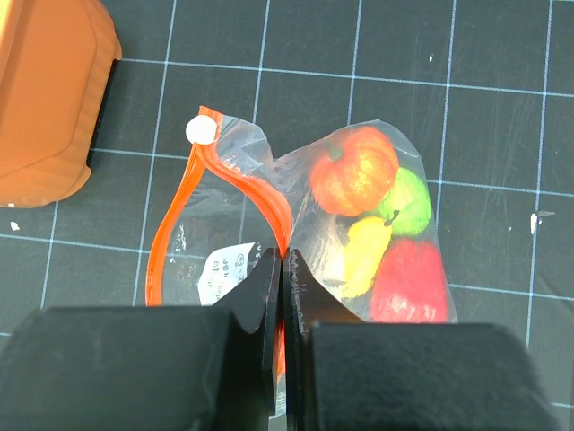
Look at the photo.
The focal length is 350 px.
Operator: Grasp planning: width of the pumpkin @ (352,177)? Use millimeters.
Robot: ~81 mm
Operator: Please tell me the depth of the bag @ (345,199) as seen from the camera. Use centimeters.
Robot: ~33.6 cm
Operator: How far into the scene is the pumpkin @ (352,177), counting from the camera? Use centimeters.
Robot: ~33.9 cm
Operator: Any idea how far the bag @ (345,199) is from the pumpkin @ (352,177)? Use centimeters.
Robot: ~2.3 cm
